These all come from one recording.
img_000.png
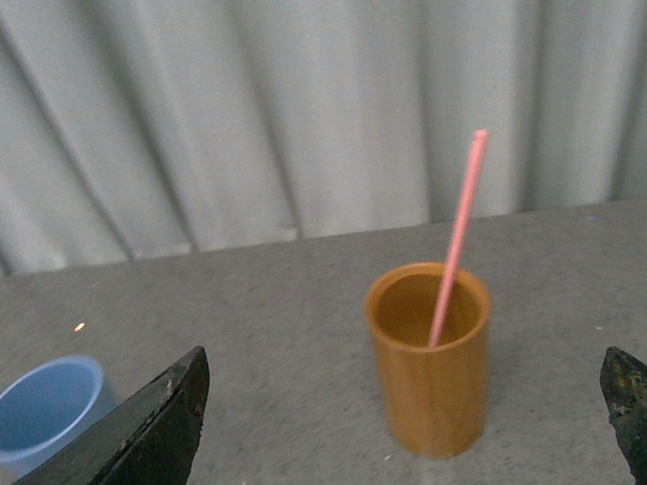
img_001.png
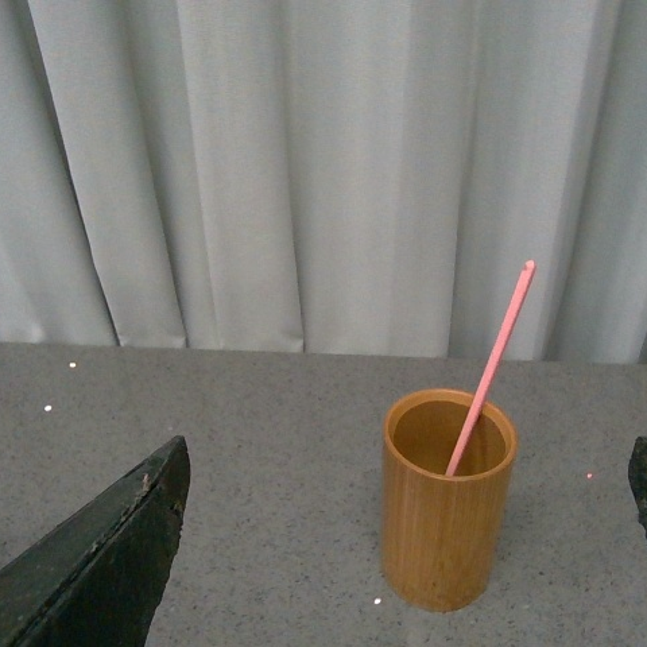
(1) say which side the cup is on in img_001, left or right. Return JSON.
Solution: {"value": "right"}
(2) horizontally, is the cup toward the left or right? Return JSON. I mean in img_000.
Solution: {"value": "right"}
